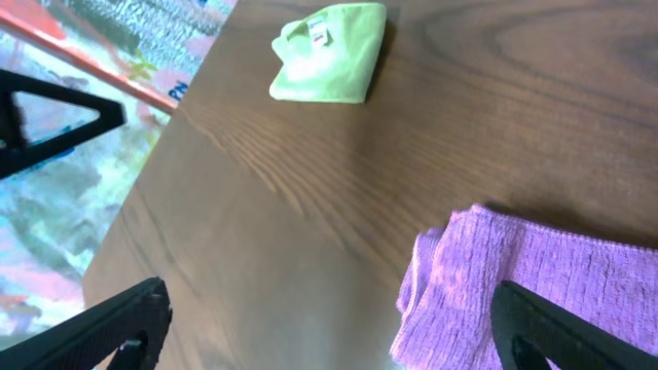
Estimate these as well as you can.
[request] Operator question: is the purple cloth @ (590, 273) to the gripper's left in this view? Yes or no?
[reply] No.
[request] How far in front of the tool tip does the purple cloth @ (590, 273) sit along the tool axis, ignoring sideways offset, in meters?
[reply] 0.076m.
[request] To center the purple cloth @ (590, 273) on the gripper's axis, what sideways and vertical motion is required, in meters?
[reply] In gripper coordinates, pointing the fingers straight at the purple cloth @ (590, 273) calls for a shift of 0.147m to the right and 0.051m down.
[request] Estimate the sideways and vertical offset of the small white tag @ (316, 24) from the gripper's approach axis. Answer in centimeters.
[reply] It's 1.5cm to the left and 8.0cm up in the gripper's frame.
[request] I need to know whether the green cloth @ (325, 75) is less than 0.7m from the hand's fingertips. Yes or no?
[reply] Yes.
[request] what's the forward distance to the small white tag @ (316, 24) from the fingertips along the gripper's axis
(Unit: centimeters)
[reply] About 39.0cm.
